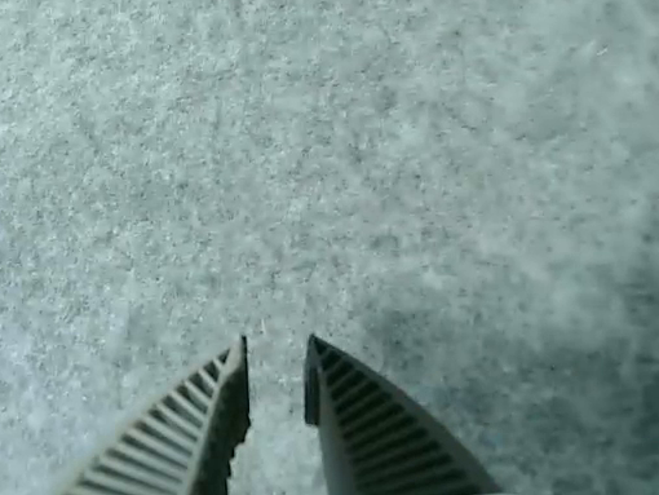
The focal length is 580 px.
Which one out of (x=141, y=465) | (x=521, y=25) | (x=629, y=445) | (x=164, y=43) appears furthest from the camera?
(x=164, y=43)

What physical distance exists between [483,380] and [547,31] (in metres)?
0.099

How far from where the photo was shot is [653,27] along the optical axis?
15.8 centimetres

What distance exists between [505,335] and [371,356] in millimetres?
37

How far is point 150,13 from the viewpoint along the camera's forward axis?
0.726ft

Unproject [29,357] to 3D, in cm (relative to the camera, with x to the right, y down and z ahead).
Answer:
(-10.7, 3.9, 20.5)

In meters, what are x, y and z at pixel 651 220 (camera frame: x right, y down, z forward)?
(0.079, -0.007, 0.147)

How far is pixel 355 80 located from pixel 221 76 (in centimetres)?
5.0

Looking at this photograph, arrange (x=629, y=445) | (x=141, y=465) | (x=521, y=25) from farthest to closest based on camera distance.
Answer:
(x=521, y=25), (x=629, y=445), (x=141, y=465)

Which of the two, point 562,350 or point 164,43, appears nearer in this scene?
point 562,350

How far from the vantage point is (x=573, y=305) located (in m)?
0.149

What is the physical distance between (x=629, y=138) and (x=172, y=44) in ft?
0.509

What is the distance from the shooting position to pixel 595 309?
14.7 cm

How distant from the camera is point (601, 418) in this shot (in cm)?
14.1

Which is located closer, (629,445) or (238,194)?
(629,445)

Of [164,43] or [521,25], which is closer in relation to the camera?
[521,25]

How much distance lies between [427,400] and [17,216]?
0.168m

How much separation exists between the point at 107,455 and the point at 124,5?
0.629ft

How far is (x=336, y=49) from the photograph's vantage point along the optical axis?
0.191 metres

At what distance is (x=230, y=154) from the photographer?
196 millimetres

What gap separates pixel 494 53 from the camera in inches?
6.79

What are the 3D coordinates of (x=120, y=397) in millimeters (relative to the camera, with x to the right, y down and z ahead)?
(-68, 49, 189)

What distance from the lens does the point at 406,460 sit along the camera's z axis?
9.1 centimetres
